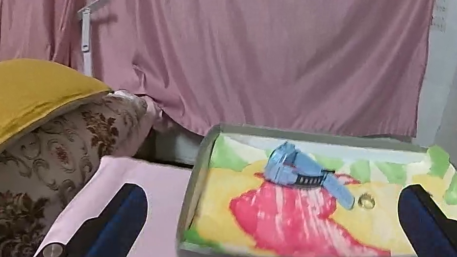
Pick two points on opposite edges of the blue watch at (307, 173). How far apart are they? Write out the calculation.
True size ~ 9.9 cm
Opposite edges: (269, 157), (350, 191)
Apparent size = sqrt((350 - 269)**2 + (191 - 157)**2) = 88 px
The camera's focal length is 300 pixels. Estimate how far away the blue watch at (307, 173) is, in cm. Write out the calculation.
Depth = focal length * true size / apparent size = 300 * 9.9 / 88 = 33.8 cm
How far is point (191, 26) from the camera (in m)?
1.20
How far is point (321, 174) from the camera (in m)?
0.34
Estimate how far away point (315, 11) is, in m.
1.19
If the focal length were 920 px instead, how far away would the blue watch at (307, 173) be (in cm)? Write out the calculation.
Depth = focal length * true size / apparent size = 920 * 9.9 / 88 = 103.5 cm
